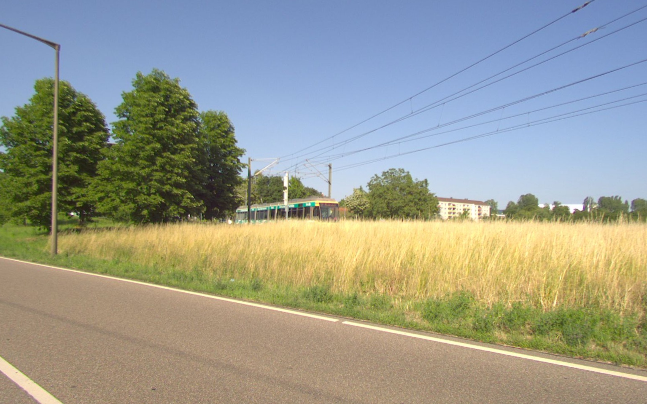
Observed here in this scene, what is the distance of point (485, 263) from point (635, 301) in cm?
239

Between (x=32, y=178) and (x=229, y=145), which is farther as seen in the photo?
(x=229, y=145)

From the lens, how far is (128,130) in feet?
88.5

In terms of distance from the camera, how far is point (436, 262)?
785 centimetres

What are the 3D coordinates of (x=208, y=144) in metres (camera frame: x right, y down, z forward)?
(-9.84, -4.78, 35.74)

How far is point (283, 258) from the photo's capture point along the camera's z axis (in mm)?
11358

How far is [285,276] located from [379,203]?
6934 cm

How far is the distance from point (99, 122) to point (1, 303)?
25.8 m

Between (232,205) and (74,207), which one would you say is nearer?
(74,207)

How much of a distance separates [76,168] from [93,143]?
2047 mm

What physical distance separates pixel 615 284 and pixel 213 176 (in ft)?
98.0

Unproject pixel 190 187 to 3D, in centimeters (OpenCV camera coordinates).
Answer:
(-877, -92, 2738)

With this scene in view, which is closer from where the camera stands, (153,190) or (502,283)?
(502,283)

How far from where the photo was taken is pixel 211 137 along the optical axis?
33.7 m

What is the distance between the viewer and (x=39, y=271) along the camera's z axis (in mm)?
12826

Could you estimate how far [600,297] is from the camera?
590cm

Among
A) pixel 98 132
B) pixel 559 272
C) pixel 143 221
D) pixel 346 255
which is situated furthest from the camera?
pixel 98 132

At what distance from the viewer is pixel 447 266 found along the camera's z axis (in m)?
8.28

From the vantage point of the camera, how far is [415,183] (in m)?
79.0

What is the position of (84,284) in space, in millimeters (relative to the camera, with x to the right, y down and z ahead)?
(-5724, 1927, 9742)

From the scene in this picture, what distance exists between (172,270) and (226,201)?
21.2 metres

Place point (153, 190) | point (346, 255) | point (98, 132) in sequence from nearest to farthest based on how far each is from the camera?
point (346, 255) → point (153, 190) → point (98, 132)

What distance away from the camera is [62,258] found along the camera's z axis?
51.2 ft
